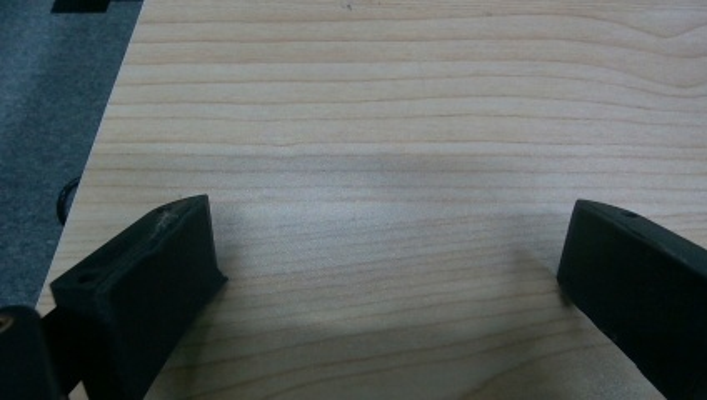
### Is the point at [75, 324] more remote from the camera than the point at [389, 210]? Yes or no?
No

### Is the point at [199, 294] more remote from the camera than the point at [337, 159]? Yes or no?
No

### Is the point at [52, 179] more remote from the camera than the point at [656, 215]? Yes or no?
Yes

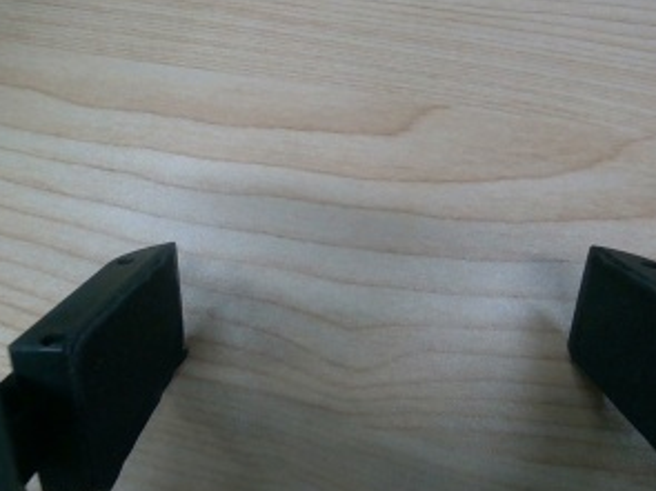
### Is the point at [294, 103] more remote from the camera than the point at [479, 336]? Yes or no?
Yes

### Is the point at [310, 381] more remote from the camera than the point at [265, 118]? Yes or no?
No

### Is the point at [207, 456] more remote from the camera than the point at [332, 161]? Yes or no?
No

